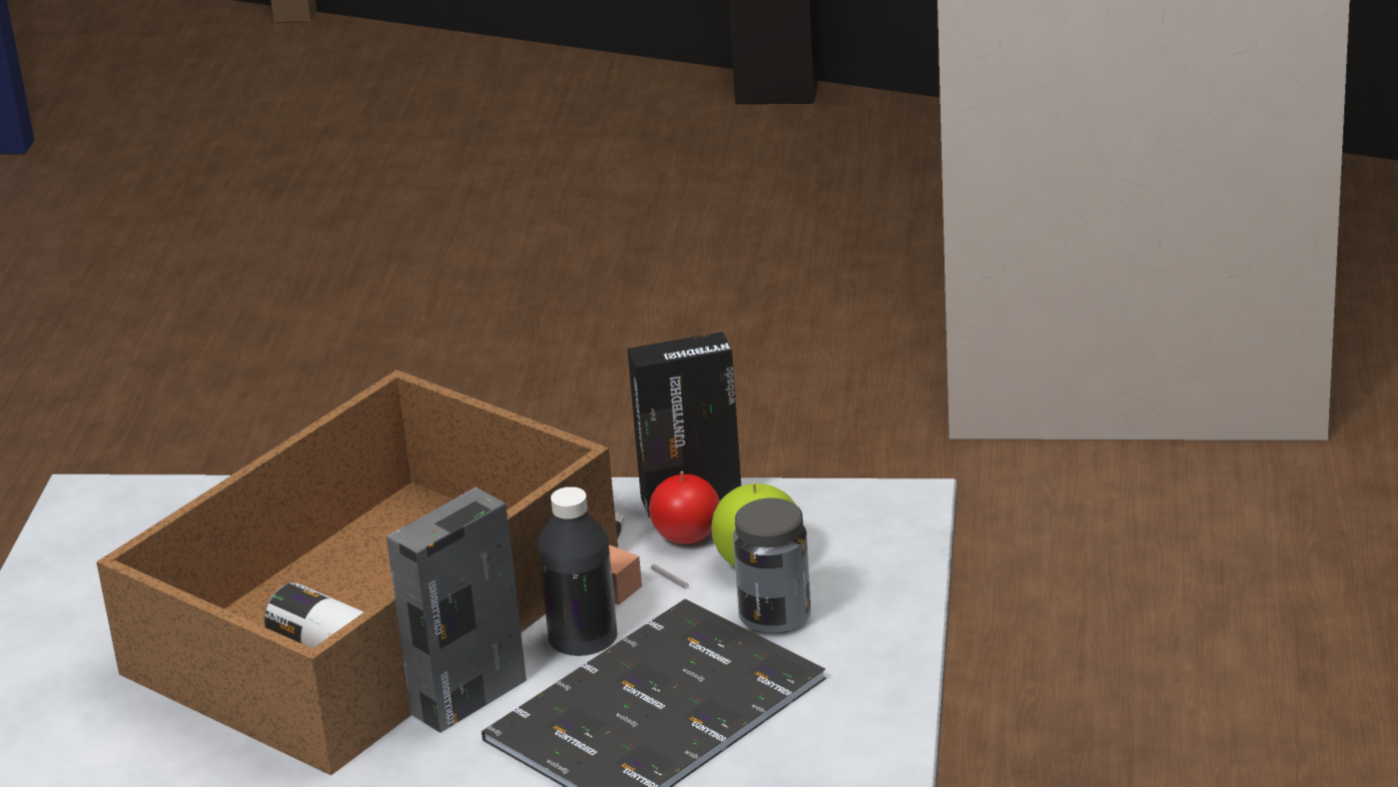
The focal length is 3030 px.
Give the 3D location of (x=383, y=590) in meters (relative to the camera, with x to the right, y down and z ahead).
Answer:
(-0.286, 0.179, 2.747)

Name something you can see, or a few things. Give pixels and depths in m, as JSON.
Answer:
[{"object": "box", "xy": [685, 412], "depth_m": 2.778}]

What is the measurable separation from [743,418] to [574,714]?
1.927 meters

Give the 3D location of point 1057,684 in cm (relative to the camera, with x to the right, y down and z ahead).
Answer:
(45.7, 37.1, 385.7)

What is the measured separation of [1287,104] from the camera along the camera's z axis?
13.252 ft

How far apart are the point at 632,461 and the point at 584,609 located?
176.0 cm

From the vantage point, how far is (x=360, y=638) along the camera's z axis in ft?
8.216

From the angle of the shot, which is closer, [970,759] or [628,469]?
[970,759]

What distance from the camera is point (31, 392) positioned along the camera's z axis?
183.68 inches

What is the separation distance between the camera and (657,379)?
2753 millimetres

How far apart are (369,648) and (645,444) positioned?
15.20 inches

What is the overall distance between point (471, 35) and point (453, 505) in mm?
3284

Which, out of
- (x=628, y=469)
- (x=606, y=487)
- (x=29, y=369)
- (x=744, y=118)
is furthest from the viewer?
(x=744, y=118)

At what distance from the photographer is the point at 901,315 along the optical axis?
15.402ft

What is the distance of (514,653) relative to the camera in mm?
2596

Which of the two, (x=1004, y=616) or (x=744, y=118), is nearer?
(x=1004, y=616)

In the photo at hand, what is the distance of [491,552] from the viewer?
253.2 centimetres

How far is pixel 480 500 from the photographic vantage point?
2.529 m
